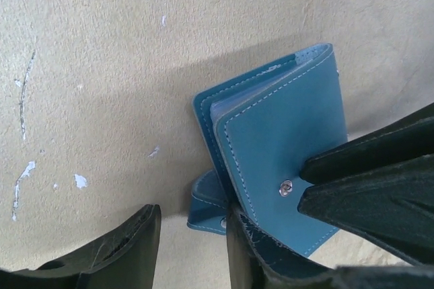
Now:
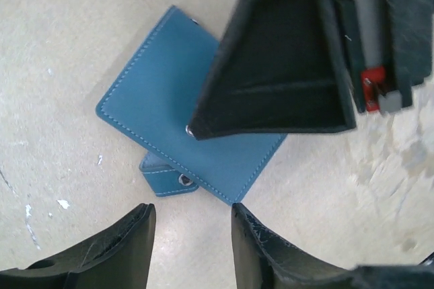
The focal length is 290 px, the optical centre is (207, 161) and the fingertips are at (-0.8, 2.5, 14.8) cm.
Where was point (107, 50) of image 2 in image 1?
[237, 37]
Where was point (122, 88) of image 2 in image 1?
[256, 112]
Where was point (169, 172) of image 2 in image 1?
[221, 208]
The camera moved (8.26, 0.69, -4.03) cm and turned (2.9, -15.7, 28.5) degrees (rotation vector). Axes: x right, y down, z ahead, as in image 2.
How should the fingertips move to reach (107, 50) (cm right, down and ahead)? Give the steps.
Same point in image 1: (237, 37)
Lens distortion: small
With the camera's turn undone = (237, 37) rotated by (-2.9, 15.7, -28.5) degrees = (254, 31)
Disparity in x = 254 - 107 = 147 px
Pixels from centre = 254 - 207 = 47 px
Depth = (focal length * move right - pixels from centre * move ahead) / disparity = (290 * 8.26 - 47 * (-4.03)) / 147 = (2395.4 - (-189.41)) / 147 = 2584.81 / 147 = 17.6 cm
Right of the camera = (x - centre x) * depth / focal length = (107 - 207) * 17.6 / 290 = -6.1 cm
Down from the camera = (y - centre y) * depth / focal length = (50 - 161) * 17.6 / 290 = -6.7 cm
From the fingertips = (right, down, depth) - fingertips = (-6.1, -6.7, 17.6) - (-0.8, 2.5, 14.8) = (-5.3, -9.2, 2.8) cm
Would closing now pinch that exact spot? no
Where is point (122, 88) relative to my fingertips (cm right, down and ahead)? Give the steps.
Same point in image 1: (256, 112)
Lens distortion: small
With the camera's turn undone = (256, 112) rotated by (-2.9, 15.7, -28.5) degrees = (311, 85)
Disparity in x = 311 - 122 = 189 px
Pixels from centre = 311 - 207 = 104 px
Depth = (focal length * move right - pixels from centre * move ahead) / disparity = (290 * 8.26 - 104 * (-4.03)) / 189 = (2395.4 - (-419.12)) / 189 = 2814.52 / 189 = 14.9 cm
Right of the camera = (x - centre x) * depth / focal length = (122 - 207) * 14.9 / 290 = -4.4 cm
Down from the camera = (y - centre y) * depth / focal length = (88 - 161) * 14.9 / 290 = -3.8 cm
From the fingertips = (right, down, depth) - fingertips = (-4.4, -3.8, 14.9) - (-0.8, 2.5, 14.8) = (-3.6, -6.3, 0.1) cm
Would closing now pinch that exact spot? no
